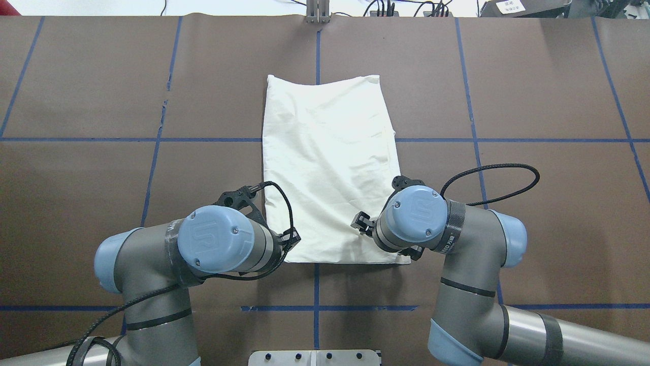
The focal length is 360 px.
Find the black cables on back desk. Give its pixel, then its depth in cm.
(382, 6), 113.9 cm
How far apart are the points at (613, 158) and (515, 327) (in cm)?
68.3
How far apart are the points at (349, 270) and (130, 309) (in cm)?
46.8
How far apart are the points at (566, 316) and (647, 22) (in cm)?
91.5
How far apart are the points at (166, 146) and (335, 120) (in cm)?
43.1
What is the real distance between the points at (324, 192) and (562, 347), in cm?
53.0
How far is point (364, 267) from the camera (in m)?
0.788
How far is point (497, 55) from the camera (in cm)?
99.5
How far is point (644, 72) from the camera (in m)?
0.981
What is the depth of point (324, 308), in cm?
75.9
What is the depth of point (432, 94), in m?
0.949
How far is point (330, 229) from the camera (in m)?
0.798
